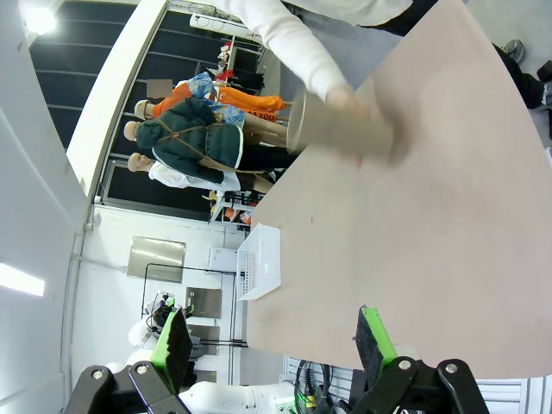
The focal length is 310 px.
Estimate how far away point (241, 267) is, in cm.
119.3
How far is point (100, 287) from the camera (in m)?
3.697
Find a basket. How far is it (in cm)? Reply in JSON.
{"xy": [260, 276], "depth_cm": 94.5}
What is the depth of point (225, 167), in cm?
228.5
